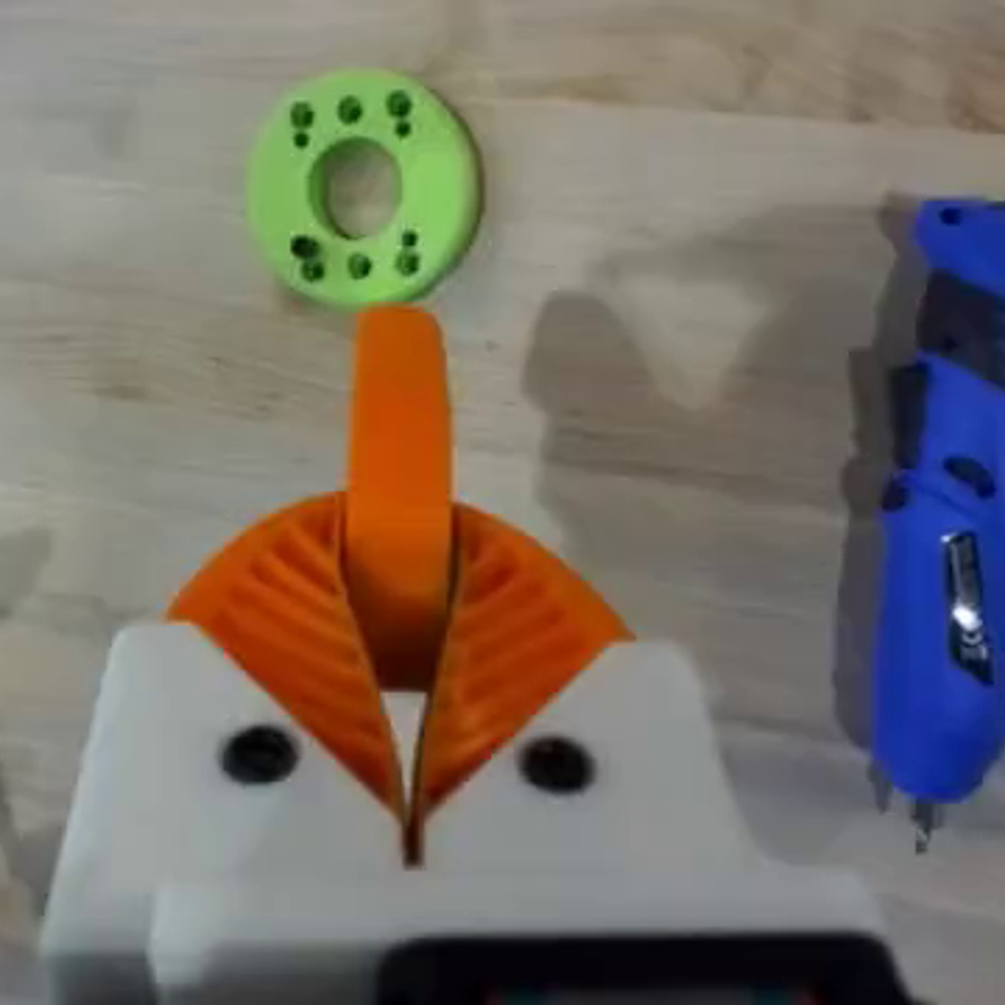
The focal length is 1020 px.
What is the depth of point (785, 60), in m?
0.361
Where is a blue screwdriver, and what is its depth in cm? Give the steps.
Location: (978, 395)
Opposite edges: (951, 802), (992, 203)
Apparent size = √((992 - 951)² + (802 - 203)²) = 600 px
Actual size ≈ 20.0 cm
Distance = focal length · actual size / apparent size = 1020 · 20.0 / 600 = 34.0 cm
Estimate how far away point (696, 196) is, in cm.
37.5
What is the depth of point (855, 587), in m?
0.382
